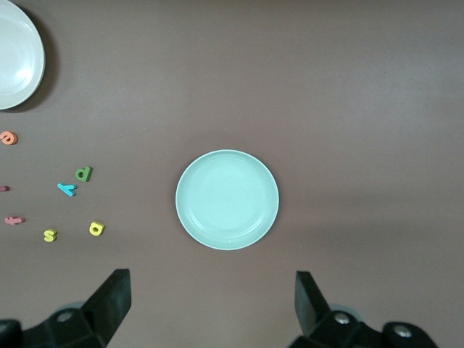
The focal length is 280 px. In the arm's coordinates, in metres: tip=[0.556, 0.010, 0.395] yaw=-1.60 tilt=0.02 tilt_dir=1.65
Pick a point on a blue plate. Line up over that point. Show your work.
Blue plate: pixel (228, 192)
Spot straight below the gripper: (229, 182)
Offset right in the image ≈ -0.003 m
Offset up in the image ≈ -0.021 m
Image right, in the arm's axes = (cos(yaw), sin(yaw)) = (cos(-1.60), sin(-1.60)) = (-0.029, -1.000)
Image up, in the arm's axes = (-sin(yaw), cos(yaw)) = (1.000, -0.029)
Move = offset right * image right + offset up * image up = -0.003 * (-0.029, -1.000) + (-0.021) * (1.000, -0.029) = (-0.021, 0.004) m
Target = tip + move = (0.556, 0.010) + (-0.021, 0.004) = (0.535, 0.014) m
Distance to move = sqrt((-0.021)^2 + 0.004^2) = 0.021 m
Lined up before moving (within 0.02 m)? 0.021 >= 0.02, so no
